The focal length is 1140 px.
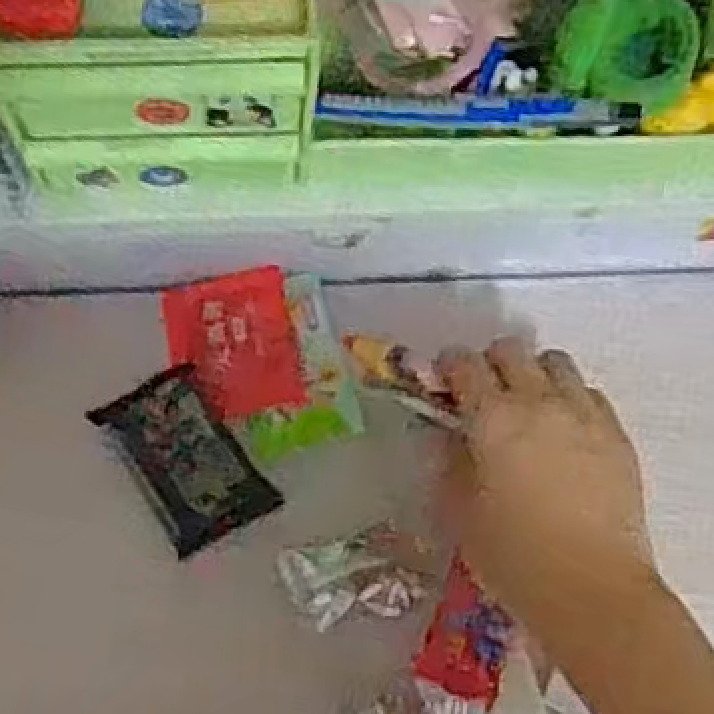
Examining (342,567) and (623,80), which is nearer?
(623,80)

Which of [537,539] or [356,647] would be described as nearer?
[537,539]

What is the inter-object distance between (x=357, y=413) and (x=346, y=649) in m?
0.107

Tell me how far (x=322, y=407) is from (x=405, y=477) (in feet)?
0.168

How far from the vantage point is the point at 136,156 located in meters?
0.419

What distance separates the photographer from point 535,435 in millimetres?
448

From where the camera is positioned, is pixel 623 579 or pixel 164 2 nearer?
pixel 164 2

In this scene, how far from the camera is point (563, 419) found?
1.508 feet

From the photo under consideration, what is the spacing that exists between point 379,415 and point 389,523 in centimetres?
5.0

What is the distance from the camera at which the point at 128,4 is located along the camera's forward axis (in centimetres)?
35.4

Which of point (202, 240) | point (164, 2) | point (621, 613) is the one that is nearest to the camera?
point (164, 2)

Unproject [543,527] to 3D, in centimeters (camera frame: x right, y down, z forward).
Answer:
(6.8, 6.2, 42.9)

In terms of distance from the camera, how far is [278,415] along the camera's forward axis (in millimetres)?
546

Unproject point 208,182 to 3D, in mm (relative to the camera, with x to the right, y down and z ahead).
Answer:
(-59, -69, 447)

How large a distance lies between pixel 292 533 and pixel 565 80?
0.788 ft

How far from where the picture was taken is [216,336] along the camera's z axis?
549 mm

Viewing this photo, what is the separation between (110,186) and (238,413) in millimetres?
148

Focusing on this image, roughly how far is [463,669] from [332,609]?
0.204 ft

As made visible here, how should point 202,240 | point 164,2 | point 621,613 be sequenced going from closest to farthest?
point 164,2, point 621,613, point 202,240

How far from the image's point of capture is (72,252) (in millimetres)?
512

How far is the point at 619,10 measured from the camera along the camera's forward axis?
1.332 feet

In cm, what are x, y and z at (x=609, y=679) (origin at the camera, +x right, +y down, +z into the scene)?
(8.6, 11.0, 40.5)

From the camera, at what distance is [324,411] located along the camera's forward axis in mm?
547
